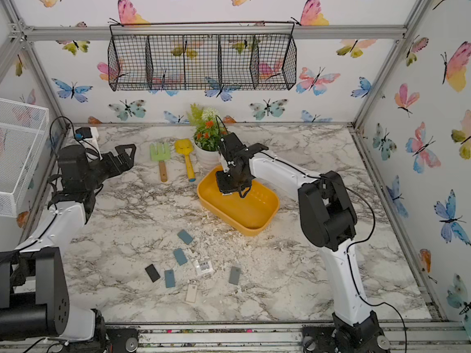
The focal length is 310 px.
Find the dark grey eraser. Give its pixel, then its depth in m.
(152, 272), 0.868 m
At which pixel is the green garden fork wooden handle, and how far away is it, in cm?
(160, 153), 114.6 cm
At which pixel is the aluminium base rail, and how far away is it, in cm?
(260, 344), 76.7 cm
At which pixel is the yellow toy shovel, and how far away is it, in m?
(184, 146), 1.136 m
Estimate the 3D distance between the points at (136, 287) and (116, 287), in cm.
5.5
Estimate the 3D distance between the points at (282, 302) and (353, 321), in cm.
21.2
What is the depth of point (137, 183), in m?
1.063
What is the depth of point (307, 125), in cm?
124.8
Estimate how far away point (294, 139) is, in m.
1.190
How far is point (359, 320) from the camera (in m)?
0.643
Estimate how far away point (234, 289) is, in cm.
84.2
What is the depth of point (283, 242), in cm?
92.7
